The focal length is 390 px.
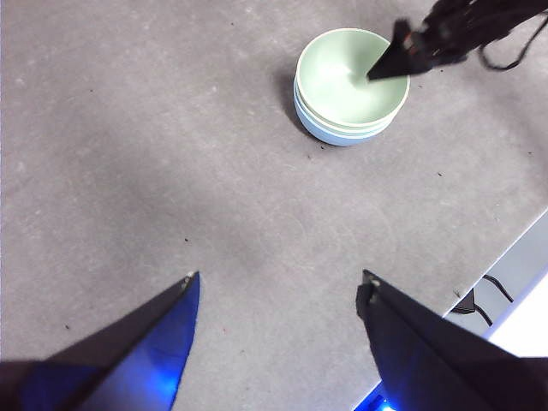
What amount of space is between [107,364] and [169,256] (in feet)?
1.25

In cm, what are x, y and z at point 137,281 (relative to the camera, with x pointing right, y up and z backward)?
(-15.8, -8.3, -43.1)

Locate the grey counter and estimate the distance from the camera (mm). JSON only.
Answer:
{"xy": [154, 154], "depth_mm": 495}

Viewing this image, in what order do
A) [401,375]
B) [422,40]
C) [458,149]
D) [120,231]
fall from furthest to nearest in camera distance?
[458,149]
[120,231]
[422,40]
[401,375]

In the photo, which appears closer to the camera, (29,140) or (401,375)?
(401,375)

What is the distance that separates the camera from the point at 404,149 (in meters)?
0.55

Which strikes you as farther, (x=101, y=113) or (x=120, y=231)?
(x=101, y=113)

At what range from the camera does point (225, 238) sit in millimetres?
464

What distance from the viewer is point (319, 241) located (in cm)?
47.9

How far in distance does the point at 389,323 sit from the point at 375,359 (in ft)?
0.06

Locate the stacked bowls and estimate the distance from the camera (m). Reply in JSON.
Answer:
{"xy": [346, 89], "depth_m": 0.544}

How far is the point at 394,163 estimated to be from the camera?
54.2 cm

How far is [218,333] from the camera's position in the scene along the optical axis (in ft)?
1.38

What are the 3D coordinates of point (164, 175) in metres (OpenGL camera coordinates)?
(-0.144, 0.038, -0.485)

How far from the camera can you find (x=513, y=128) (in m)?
0.60

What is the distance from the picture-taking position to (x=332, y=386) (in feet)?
1.37

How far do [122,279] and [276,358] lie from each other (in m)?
0.19

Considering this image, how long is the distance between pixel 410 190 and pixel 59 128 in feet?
1.51

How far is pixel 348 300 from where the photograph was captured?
17.96 inches
